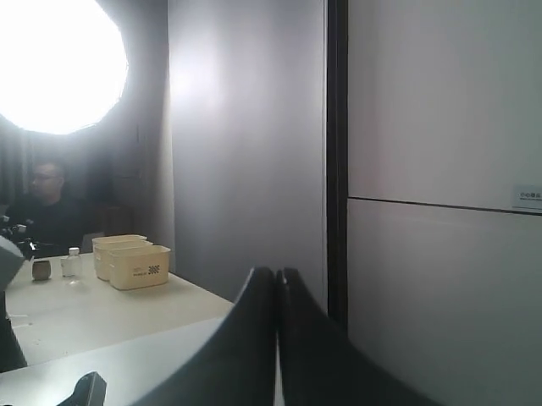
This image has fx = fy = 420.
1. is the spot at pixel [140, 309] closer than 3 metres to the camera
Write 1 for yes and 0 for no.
1
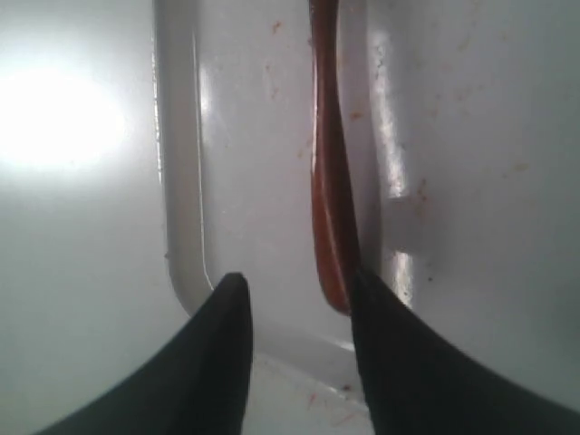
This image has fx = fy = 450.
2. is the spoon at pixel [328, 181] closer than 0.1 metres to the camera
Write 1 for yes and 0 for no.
0
